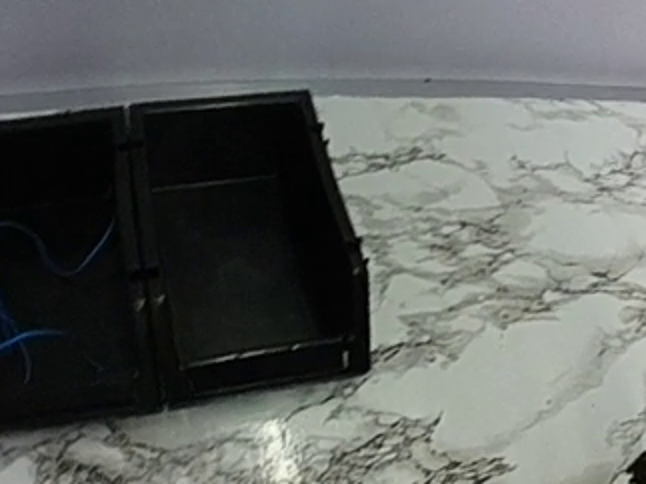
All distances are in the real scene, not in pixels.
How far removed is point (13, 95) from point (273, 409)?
0.331 metres

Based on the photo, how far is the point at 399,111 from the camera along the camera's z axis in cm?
56.6

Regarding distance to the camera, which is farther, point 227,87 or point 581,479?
point 227,87

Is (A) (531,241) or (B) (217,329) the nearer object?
(B) (217,329)

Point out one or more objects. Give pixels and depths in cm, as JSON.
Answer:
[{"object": "black compartment tray", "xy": [351, 271], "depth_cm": 36.5}]

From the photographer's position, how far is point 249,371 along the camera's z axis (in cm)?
37.9

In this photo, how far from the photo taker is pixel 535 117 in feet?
1.939

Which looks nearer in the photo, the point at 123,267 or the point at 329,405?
the point at 123,267

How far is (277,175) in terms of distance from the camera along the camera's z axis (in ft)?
1.592

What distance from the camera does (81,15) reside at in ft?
1.534

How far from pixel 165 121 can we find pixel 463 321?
240mm

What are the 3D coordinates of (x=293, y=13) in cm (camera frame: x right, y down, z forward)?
(-2.7, -17.9, 51.2)

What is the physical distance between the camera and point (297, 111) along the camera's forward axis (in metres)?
0.432

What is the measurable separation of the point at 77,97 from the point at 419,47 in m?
0.295

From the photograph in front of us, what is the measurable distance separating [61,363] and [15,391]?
0.035 metres

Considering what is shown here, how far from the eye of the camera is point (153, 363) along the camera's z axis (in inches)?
13.96

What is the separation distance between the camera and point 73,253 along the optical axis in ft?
1.438

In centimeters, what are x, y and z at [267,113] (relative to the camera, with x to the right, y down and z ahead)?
(-3.7, -8.3, 43.2)
